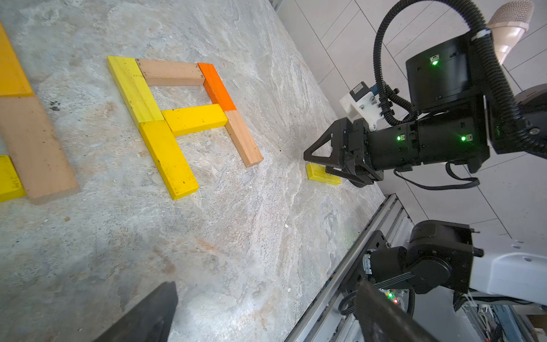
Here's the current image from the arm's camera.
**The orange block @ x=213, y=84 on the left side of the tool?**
Yes.

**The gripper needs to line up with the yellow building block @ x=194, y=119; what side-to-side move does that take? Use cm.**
9.6 cm left.

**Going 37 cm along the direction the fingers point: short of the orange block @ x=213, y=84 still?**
No.

